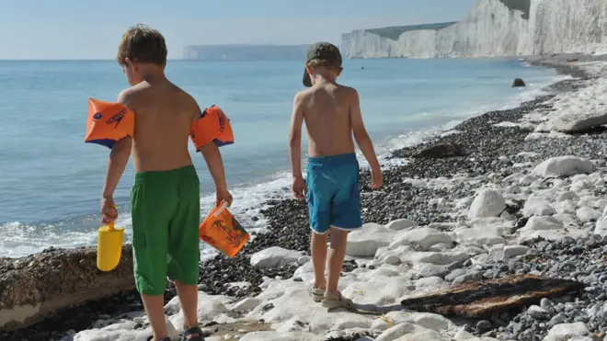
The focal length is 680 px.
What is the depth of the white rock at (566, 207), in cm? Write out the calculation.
Edges: (552, 205), (576, 206)
Real span: about 22.7 cm
Span in pixels = sqrt((576 - 552)^2 + (206 - 205)^2) = 24 px
Distance from the camera = focal length * real span / span in pixels = 680 * 22.7 / 24 = 643.2 cm
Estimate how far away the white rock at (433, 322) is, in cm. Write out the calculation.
Edges: (413, 318), (453, 328)
Real span: about 23.9 cm
Span in pixels = sqrt((453 - 413)^2 + (328 - 318)^2) = 41 px
Distance from the camera = focal length * real span / span in pixels = 680 * 23.9 / 41 = 396.4 cm
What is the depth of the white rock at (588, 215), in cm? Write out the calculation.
Edges: (576, 216), (601, 212)
Real span: about 21.9 cm
Span in pixels = sqrt((601 - 576)^2 + (216 - 212)^2) = 25 px
Distance from the camera = focal length * real span / span in pixels = 680 * 21.9 / 25 = 595.7 cm
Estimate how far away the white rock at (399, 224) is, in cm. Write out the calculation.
Edges: (387, 228), (413, 221)
Real span: about 26.7 cm
Span in pixels = sqrt((413 - 387)^2 + (228 - 221)^2) = 27 px
Distance from the camera = focal length * real span / span in pixels = 680 * 26.7 / 27 = 672.4 cm
